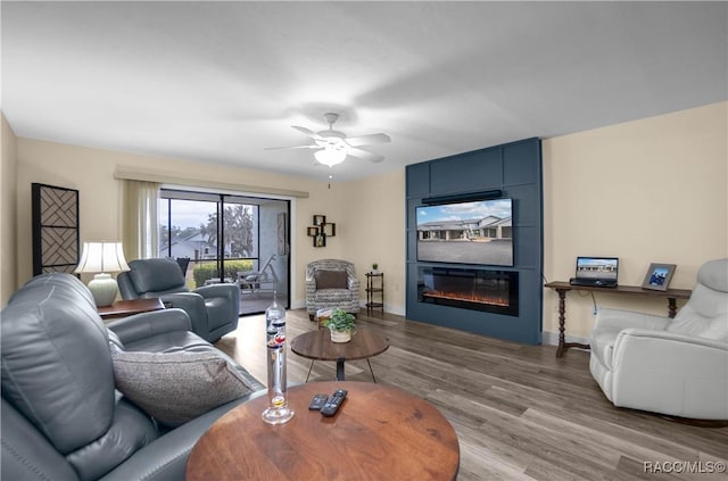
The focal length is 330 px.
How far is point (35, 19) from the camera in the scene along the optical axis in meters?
1.77

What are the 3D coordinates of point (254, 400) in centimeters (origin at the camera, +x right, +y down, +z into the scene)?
(-42, 62, 126)

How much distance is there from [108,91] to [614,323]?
15.3 feet

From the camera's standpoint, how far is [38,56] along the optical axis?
210 cm

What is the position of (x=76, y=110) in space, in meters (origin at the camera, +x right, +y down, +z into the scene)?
(-2.61, -1.18, 2.96)

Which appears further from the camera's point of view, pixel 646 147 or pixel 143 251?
pixel 143 251

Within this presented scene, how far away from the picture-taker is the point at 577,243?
371 centimetres

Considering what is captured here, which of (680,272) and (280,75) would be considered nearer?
(280,75)

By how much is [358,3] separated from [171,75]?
1.52 meters

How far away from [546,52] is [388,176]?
3673 mm

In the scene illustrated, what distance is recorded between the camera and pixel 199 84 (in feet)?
8.20

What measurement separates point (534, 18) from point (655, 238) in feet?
8.81

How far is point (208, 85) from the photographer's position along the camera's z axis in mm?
2518

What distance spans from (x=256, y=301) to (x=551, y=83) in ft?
18.4

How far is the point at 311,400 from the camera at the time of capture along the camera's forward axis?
50.5 inches

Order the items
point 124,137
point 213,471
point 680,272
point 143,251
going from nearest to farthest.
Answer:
point 213,471 < point 680,272 < point 124,137 < point 143,251

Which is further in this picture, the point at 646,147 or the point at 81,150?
the point at 81,150

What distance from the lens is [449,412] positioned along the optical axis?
7.79ft

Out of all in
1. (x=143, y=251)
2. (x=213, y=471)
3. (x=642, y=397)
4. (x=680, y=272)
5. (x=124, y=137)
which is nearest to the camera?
(x=213, y=471)

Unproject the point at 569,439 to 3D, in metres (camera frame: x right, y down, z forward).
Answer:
(1.28, 1.24, 2.04)

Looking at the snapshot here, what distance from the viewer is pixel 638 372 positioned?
228 centimetres

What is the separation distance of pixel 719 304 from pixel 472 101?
2412 millimetres

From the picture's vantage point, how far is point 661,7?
1725 mm
